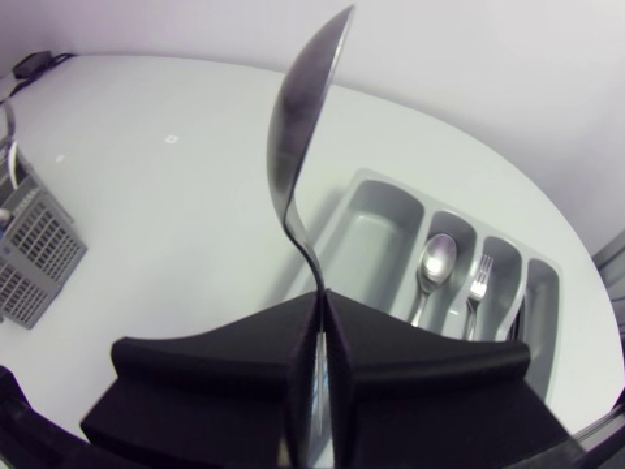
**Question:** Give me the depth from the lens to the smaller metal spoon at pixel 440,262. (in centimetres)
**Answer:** 30.2 cm

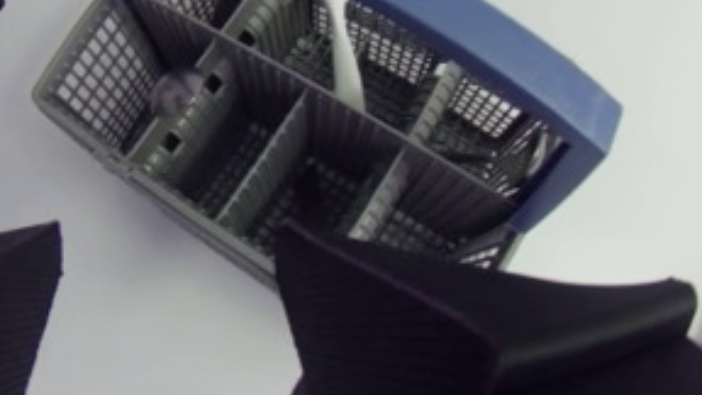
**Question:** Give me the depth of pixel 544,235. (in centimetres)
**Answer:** 34.8 cm

